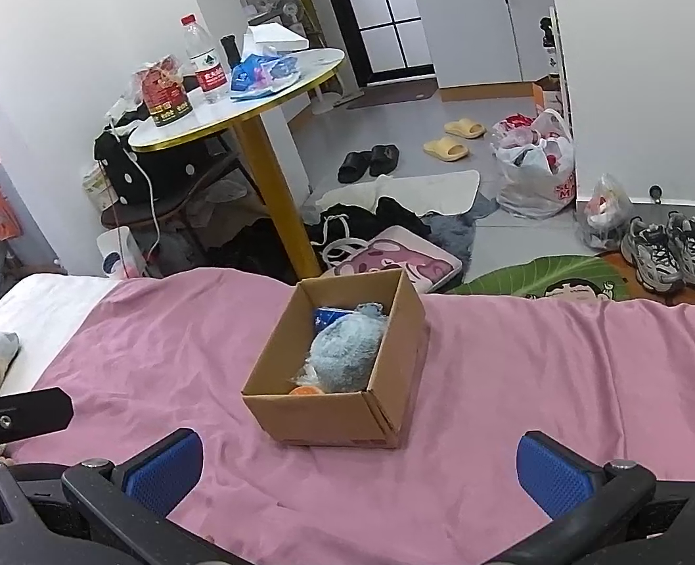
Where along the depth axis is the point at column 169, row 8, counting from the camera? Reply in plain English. Looks like 148.2 cm.
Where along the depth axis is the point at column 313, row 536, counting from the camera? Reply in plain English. Looks like 42.1 cm.
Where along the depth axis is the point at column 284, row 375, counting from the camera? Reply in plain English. Looks like 59.2 cm.
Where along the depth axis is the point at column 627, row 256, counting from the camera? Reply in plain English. Looks like 123.6 cm.
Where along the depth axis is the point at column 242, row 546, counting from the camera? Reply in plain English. Looks like 44.3 cm.
